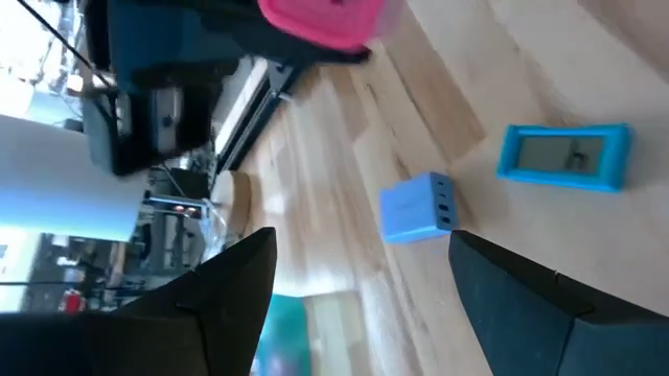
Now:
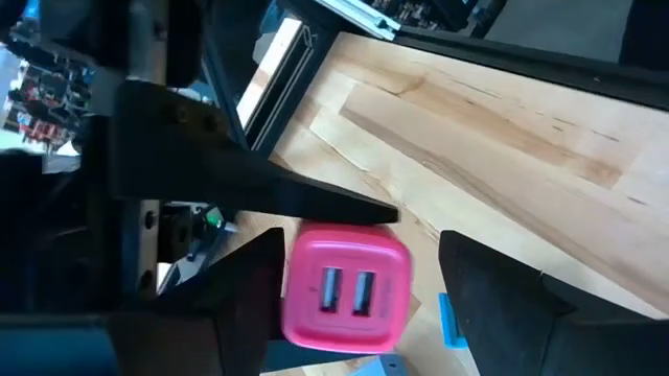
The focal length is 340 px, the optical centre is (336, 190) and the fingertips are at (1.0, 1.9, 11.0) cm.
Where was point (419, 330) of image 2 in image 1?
[476, 161]
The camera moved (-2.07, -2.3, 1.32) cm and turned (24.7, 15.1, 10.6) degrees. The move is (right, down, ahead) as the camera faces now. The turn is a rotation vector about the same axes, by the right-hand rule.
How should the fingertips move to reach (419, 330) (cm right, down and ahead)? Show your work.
Same point in image 1: (476, 161)
Lens distortion: small
Corrected for the turn = (476, 161) rotated by (-24.7, -15.1, -10.6) degrees = (389, 292)
Shift in y = 292 - 330 = -38 px
Pixels from centre = 292 - 190 = 102 px
Depth = (focal length × move down - pixels from centre × move ahead) / shift = (340 × (-2.3) - 102 × 1.32) / (-38) = (-782 - 134.64) / (-38) = -916.64 / (-38) = 24.1 cm
Right of the camera = (x - centre x) × depth / focal length = (419 - 336) × 24.1 / 340 = 5.9 cm
Down from the camera = (y - centre y) × depth / focal length = (330 - 190) × 24.1 / 340 = 9.9 cm
Offset = (right, down, depth) - fingertips = (5.9, 9.9, 24.1) - (1.0, 1.9, 11.0) = (4.9, 8.0, 13.1) cm
Would the fingertips close on that exact spot? no
